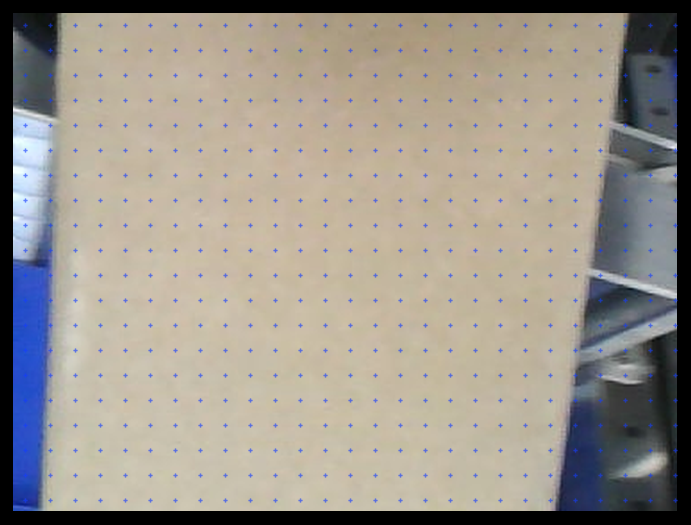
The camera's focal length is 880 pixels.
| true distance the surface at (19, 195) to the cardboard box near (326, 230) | 53.3 cm |
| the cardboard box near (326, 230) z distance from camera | 8.1 cm |
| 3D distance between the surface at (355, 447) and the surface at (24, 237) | 58.3 cm |
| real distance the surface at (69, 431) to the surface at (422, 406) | 3.3 cm |
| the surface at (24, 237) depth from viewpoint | 62.1 cm |
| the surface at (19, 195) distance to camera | 57.1 cm |
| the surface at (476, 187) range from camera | 8.0 cm |
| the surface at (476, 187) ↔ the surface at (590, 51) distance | 1.6 cm |
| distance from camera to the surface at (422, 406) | 8.3 cm |
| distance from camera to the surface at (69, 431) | 8.3 cm |
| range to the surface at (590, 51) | 7.8 cm |
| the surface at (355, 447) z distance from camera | 8.4 cm |
